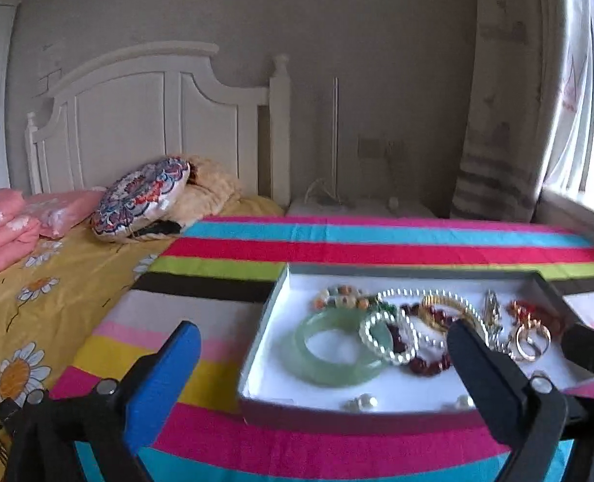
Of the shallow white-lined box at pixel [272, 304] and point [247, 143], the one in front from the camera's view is the shallow white-lined box at pixel [272, 304].
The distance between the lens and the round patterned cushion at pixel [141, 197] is 0.761 m.
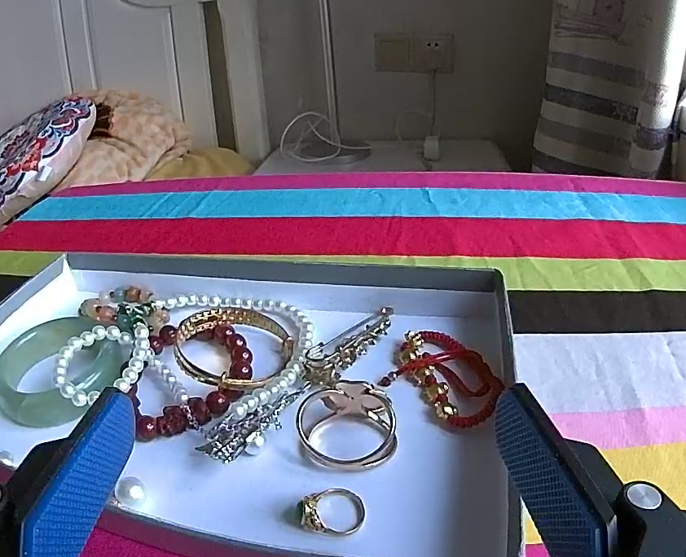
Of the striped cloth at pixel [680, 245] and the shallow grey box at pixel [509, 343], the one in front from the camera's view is the shallow grey box.
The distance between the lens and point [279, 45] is 1.033 m.
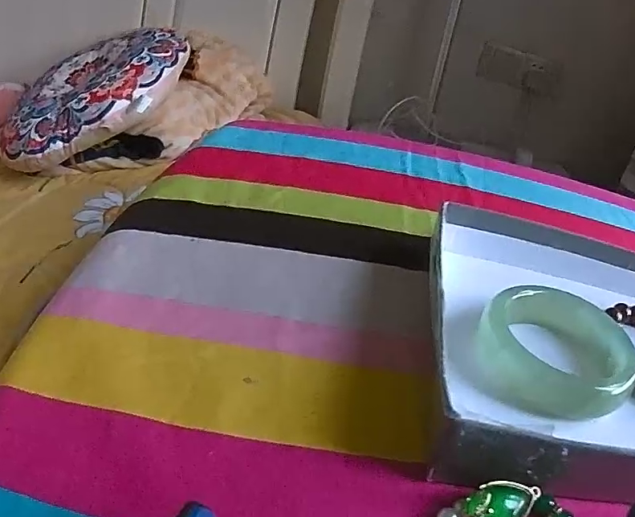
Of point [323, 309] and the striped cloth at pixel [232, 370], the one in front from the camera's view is the striped cloth at pixel [232, 370].
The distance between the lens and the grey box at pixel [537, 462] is 0.136 m.
